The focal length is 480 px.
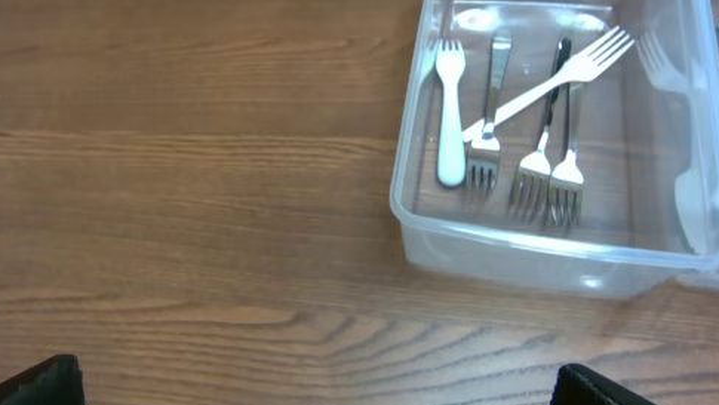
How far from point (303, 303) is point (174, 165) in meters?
0.18

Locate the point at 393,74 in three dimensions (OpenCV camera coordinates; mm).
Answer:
(32, -122, 465)

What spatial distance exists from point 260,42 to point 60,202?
253mm

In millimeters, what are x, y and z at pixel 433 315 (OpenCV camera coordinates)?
(53, 82, 354)

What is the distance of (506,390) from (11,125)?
1.726 ft

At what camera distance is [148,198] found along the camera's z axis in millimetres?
418

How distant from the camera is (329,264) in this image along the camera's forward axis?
377 millimetres

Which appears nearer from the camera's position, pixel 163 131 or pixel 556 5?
pixel 163 131

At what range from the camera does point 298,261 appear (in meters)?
0.38

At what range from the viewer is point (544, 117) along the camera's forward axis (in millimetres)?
429

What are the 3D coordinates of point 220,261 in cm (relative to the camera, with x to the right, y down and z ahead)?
(-11.4, 4.8, 38.4)

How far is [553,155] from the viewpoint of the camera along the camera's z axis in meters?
0.41

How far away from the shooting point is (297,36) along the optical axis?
0.50m

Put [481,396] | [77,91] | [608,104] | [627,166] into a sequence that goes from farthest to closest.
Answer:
[77,91] → [608,104] → [627,166] → [481,396]

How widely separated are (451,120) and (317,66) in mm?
147

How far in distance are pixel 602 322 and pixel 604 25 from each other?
28.9 centimetres

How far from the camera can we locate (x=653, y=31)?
1.387ft

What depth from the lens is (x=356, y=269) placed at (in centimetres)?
37.5

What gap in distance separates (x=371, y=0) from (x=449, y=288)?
32.2cm

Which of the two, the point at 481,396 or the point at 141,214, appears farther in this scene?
the point at 141,214

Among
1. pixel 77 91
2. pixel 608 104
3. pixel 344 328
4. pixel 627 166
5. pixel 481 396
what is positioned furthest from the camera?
pixel 77 91

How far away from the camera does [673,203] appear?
355mm

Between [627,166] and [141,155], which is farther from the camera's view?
[141,155]
